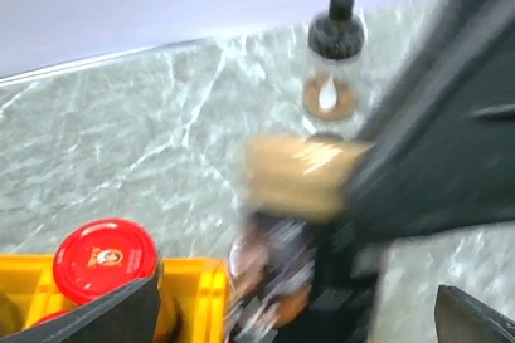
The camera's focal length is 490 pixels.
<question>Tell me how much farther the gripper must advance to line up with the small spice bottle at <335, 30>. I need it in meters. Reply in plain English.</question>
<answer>The forward distance from the fingertips along the tool axis to the small spice bottle at <335, 30> is 0.402 meters.</answer>
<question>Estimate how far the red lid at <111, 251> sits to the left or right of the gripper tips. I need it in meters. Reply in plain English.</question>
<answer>To line the gripper up with the red lid at <111, 251>, it needs to move 0.131 meters to the left.</answer>
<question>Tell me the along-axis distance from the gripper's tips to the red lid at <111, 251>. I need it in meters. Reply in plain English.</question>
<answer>Ignoring sideways offset, the red lid at <111, 251> is ahead of the fingertips along the tool axis by 0.115 meters.</answer>
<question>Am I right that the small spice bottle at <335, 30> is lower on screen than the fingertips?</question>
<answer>No.</answer>
